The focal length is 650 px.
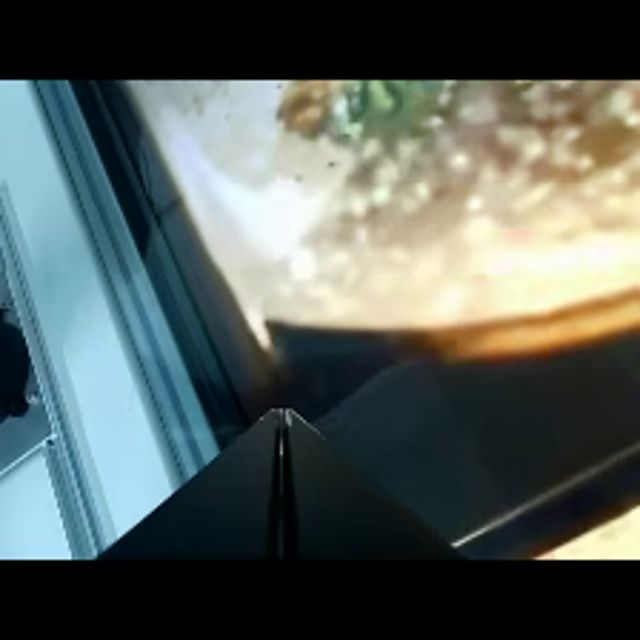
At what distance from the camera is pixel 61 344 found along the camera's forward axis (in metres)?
0.60

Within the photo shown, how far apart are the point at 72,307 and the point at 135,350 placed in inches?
3.79

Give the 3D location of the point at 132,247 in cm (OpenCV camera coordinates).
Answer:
(-12.9, -9.6, 58.1)

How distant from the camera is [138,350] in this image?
1.816 feet

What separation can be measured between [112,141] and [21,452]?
0.30 meters

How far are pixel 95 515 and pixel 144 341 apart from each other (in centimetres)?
14.9

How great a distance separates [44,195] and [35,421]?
0.24 metres

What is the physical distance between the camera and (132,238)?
1.914 feet

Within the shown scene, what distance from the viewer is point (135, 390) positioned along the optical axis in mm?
545

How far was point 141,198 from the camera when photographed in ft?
1.93

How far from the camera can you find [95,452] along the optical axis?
1.822 feet

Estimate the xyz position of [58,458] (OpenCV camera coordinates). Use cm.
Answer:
(-19.0, 9.0, 56.9)

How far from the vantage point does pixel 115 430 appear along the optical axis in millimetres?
548

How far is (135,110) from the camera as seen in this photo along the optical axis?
0.61 metres

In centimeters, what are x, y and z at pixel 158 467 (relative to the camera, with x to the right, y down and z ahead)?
(-9.4, 8.8, 51.5)

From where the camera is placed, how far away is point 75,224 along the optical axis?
63.1 centimetres

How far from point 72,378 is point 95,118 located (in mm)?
261
